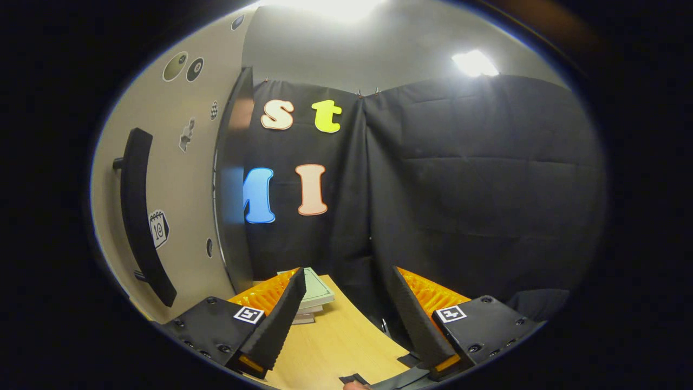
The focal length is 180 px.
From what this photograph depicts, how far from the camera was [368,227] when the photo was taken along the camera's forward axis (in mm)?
950

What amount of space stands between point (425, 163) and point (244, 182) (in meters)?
0.822

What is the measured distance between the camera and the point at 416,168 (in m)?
0.764

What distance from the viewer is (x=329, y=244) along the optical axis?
0.942 metres

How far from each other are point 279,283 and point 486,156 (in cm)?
80.8

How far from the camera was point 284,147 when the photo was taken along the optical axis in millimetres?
790

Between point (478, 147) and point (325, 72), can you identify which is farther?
point (325, 72)

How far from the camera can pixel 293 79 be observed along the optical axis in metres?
0.833

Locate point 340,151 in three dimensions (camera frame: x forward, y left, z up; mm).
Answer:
(964, 38, 307)

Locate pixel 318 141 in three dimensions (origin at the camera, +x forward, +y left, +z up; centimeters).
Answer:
(89.5, 16.1, 35.6)

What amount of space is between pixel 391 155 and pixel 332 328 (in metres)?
0.907

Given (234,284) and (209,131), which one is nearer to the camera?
(209,131)

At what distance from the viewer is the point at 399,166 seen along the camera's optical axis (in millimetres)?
825

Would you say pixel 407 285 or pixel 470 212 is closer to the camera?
pixel 407 285

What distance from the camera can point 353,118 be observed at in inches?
39.54

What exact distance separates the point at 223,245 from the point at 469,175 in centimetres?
87.1

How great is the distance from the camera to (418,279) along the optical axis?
112mm
